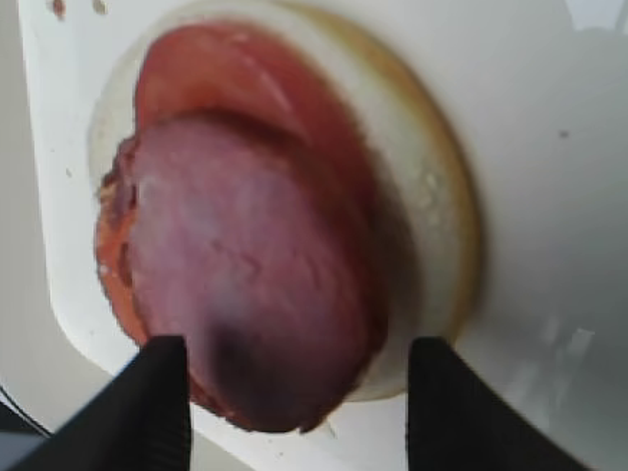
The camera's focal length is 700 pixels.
How far away from the viewer does point 295,188 sit? A rough figure will do. 4in
How far away from the viewer does point 121,338 sit? A rough figure will do. 9in
How far away from the viewer does point 119,230 sit? A rough figure will do. 6in
How far away from the viewer does point 347,211 sit? A rough figure will do. 4in
How far away from the viewer does point 528,253 sit? A rough figure will do. 5in
How far away from the viewer does point 506,315 sit? A rough figure will do. 5in
